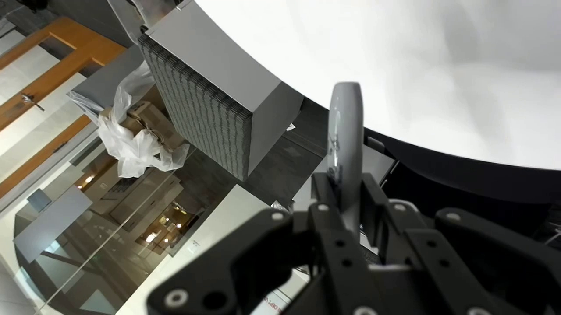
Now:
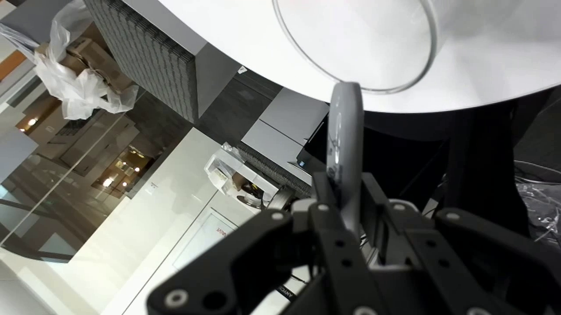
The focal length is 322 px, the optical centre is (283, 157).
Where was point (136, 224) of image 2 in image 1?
hidden
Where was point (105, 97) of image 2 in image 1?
[158, 155]
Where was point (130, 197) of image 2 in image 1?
[172, 255]
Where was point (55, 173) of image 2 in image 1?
[104, 229]
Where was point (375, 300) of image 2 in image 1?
on the gripper
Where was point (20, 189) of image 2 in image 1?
[71, 244]
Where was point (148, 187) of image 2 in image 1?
[190, 245]
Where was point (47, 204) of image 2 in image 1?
[94, 260]
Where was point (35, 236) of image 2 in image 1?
[78, 292]
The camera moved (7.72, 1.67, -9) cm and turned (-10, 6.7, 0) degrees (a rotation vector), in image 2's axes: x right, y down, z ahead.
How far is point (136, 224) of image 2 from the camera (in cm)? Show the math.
Same point in image 1: hidden, so can't triangulate
Depth by eye: about 389.6 cm
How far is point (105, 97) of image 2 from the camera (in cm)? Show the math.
Same point in image 1: (158, 155)
Lens distortion: small
Without the rotation = (158, 155) rotated by (10, -6.7, 0) degrees = (110, 96)
Shift in x = 110 - 105 = 5 px, too small to triangulate
Depth by eye: about 210.2 cm
